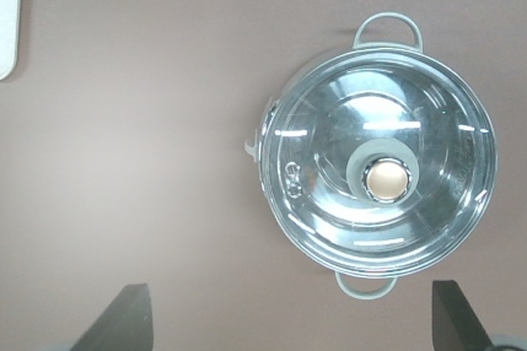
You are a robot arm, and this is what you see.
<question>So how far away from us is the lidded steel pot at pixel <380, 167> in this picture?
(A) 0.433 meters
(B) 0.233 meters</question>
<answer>(A) 0.433 meters</answer>
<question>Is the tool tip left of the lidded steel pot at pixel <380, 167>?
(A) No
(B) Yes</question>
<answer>(B) Yes</answer>
